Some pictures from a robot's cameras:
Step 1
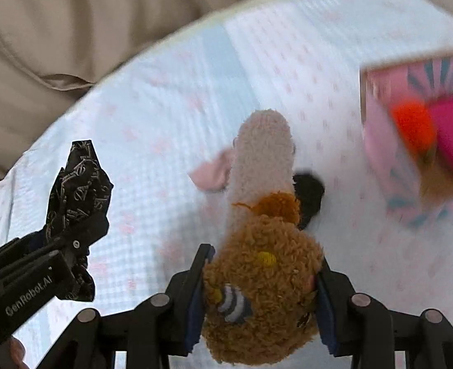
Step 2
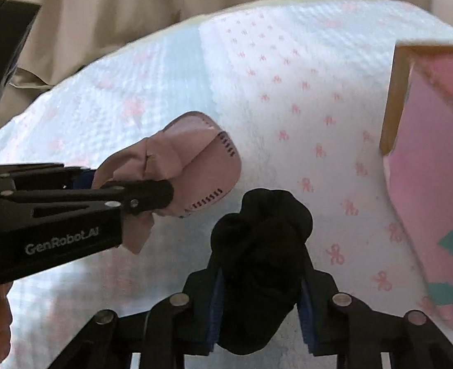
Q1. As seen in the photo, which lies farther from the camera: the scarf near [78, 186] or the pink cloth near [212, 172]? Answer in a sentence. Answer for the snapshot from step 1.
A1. Depth comparison of the scarf near [78, 186] and the pink cloth near [212, 172]: the farther is the pink cloth.

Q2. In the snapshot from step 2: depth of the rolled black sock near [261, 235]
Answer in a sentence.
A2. Measured from the camera, the rolled black sock near [261, 235] is 10.7 cm away.

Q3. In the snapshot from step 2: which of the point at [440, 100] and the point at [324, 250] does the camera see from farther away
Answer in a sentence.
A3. Comparing the point at [440, 100] with the point at [324, 250], the object at greater depth is the point at [324, 250].

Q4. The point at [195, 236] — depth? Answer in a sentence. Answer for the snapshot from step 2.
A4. The point at [195, 236] appears at a camera distance of 18.1 cm.

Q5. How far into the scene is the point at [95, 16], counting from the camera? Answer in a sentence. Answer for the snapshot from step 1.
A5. Along the camera's viewing axis, the point at [95, 16] is 54.8 cm out.

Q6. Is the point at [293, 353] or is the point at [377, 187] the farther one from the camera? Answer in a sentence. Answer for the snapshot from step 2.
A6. Of the point at [293, 353] and the point at [377, 187], the more distant from the viewpoint is the point at [377, 187].

